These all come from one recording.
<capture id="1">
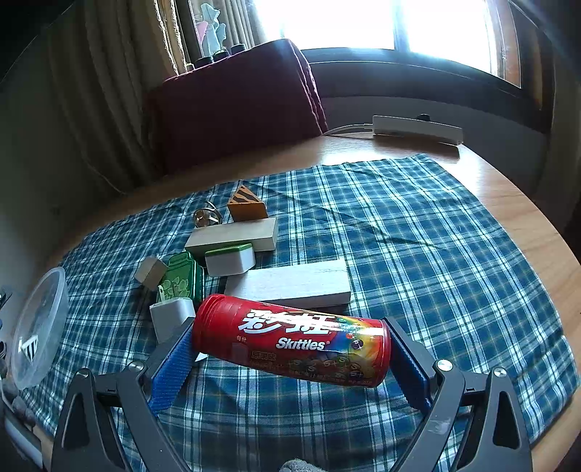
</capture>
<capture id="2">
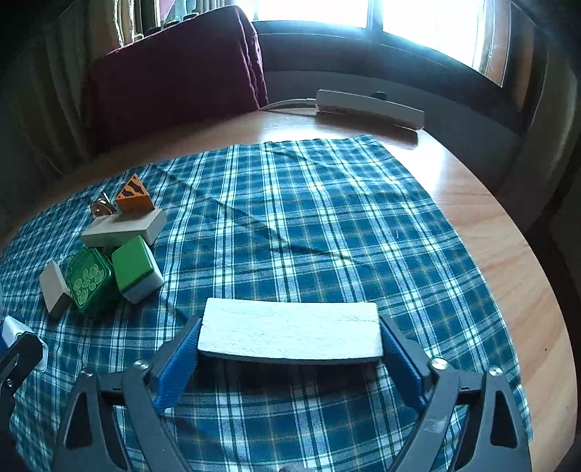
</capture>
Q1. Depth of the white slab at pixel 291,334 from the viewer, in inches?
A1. The distance from the camera to the white slab at pixel 291,334 is 3.9 in.

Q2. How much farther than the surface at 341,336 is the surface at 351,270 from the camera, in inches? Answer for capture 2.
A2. Compared with the surface at 341,336, the surface at 351,270 is farther from the lens by 1.6 in.

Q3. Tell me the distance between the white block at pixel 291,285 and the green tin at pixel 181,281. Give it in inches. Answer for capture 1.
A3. Going straight from the white block at pixel 291,285 to the green tin at pixel 181,281 covers 3.6 in.

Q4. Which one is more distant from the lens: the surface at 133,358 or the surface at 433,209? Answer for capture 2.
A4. For the surface at 133,358 versus the surface at 433,209, the deeper object is the surface at 433,209.

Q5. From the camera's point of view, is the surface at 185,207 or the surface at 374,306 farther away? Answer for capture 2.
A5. Of the two, the surface at 374,306 and the surface at 185,207, the farther is the surface at 185,207.

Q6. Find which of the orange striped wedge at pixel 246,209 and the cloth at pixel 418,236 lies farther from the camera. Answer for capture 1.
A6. Of the pair the orange striped wedge at pixel 246,209 and the cloth at pixel 418,236, the one farther out is the orange striped wedge.

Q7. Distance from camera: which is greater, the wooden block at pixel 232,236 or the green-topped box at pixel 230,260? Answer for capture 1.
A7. Looking at the wooden block at pixel 232,236 and the green-topped box at pixel 230,260, the one further back is the wooden block.

